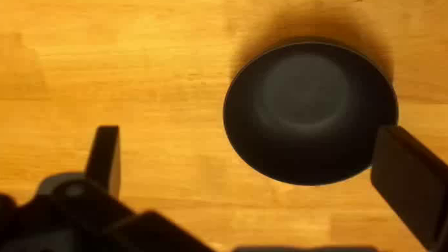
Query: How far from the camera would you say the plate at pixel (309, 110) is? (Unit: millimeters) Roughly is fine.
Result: 575 millimeters
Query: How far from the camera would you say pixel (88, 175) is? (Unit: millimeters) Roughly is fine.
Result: 122 millimeters
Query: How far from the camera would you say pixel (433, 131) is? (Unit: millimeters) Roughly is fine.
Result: 572 millimeters
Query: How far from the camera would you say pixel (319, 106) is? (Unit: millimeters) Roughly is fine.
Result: 570 millimeters
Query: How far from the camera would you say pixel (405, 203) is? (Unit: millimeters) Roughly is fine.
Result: 151 millimeters
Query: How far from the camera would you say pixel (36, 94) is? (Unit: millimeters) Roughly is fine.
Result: 618 millimeters
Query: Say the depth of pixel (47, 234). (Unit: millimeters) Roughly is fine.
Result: 108 millimeters
